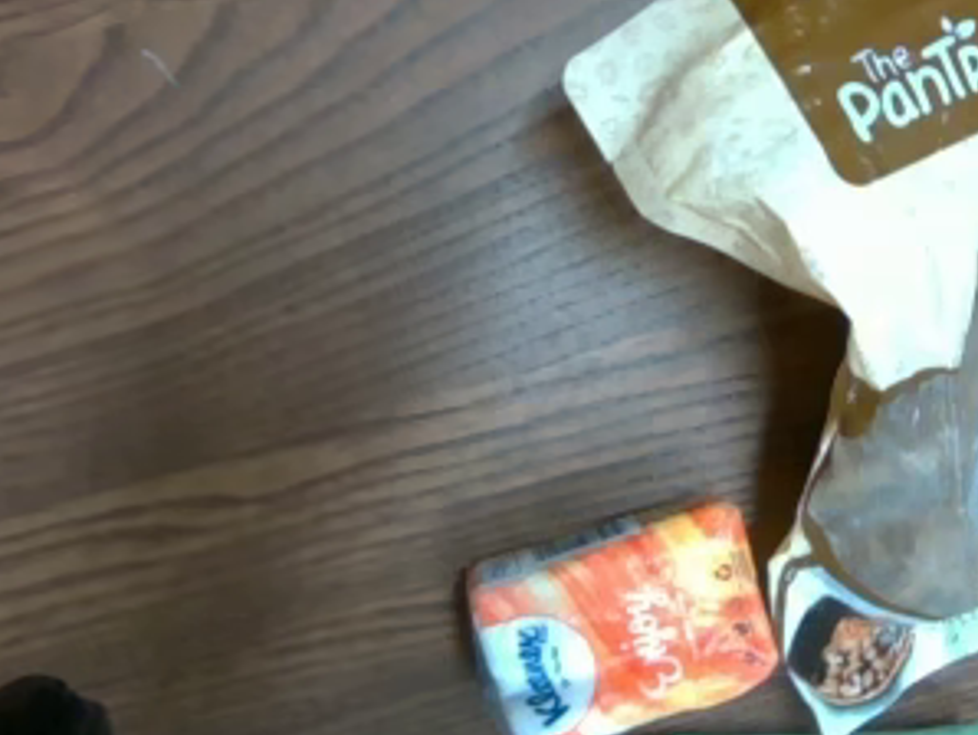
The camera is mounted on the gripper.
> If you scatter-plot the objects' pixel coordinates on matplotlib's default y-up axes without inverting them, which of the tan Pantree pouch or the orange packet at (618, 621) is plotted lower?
The tan Pantree pouch
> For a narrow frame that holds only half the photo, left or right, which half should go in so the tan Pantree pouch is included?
Right
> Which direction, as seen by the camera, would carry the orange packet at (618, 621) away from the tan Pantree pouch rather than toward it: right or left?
Left
